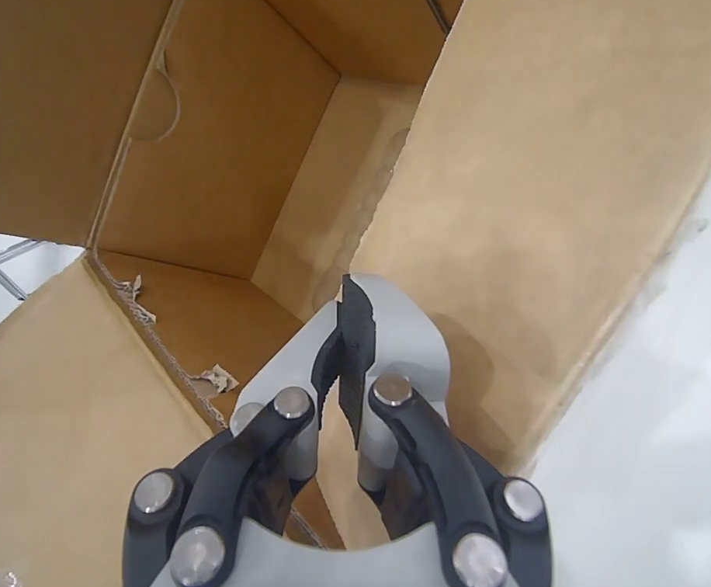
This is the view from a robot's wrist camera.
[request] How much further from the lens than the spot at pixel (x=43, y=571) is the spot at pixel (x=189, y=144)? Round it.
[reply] 6 in
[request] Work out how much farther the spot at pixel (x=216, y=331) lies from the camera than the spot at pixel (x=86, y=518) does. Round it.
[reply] 4 in
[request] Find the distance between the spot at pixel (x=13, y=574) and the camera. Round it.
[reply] 6 in
